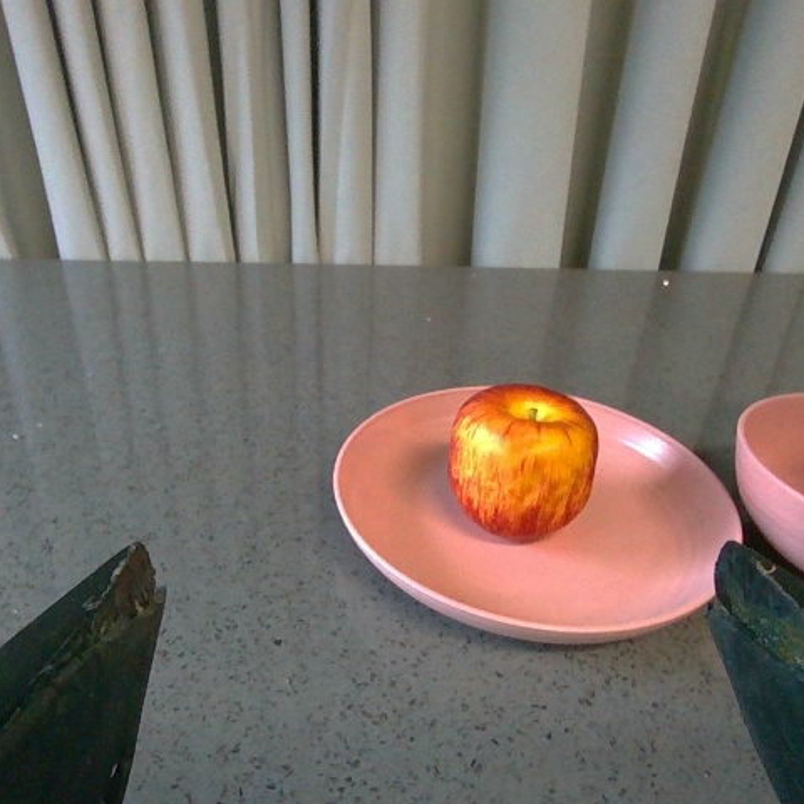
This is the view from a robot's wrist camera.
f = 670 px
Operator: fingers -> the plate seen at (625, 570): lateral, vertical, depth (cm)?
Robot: 11.4 centimetres right, 15.0 centimetres down and 15.5 centimetres forward in the gripper frame.
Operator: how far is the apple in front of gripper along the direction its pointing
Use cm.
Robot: Roughly 17.0 centimetres ahead of the tips.
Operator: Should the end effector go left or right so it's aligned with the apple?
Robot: Right, as far as I can tell.
